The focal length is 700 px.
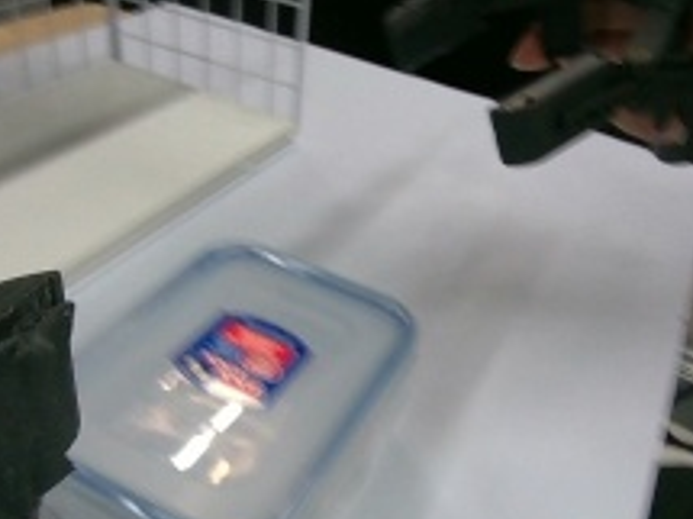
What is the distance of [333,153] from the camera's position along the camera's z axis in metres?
0.47

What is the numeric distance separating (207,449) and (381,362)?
0.07m

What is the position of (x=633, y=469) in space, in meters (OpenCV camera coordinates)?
(0.115, 0.084, 0.277)

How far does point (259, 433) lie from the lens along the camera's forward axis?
8.10 inches

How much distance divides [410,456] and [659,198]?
297mm

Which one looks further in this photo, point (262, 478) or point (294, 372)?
point (294, 372)

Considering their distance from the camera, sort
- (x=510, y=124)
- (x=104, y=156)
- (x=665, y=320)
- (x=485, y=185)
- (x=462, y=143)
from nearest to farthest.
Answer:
1. (x=510, y=124)
2. (x=665, y=320)
3. (x=104, y=156)
4. (x=485, y=185)
5. (x=462, y=143)

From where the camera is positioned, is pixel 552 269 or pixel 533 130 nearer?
pixel 533 130

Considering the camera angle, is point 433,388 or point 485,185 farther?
point 485,185

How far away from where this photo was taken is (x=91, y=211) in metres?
0.35

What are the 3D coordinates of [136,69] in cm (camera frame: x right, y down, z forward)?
(-14.9, -13.6, 50.3)

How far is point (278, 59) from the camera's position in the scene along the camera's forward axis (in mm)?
594

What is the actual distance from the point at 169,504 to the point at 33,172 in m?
0.25

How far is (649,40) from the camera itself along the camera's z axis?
223 mm

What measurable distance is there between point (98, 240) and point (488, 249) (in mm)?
207

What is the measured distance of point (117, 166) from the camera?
392 millimetres

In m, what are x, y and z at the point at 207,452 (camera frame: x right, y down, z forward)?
(-0.039, 0.055, 0.198)

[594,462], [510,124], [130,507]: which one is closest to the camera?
[130,507]

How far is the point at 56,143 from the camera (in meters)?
0.40

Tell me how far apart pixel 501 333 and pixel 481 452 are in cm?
7.7

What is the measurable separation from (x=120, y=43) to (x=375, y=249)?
0.992 feet

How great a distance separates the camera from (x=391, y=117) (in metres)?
0.52

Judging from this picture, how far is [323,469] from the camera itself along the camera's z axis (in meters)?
0.20
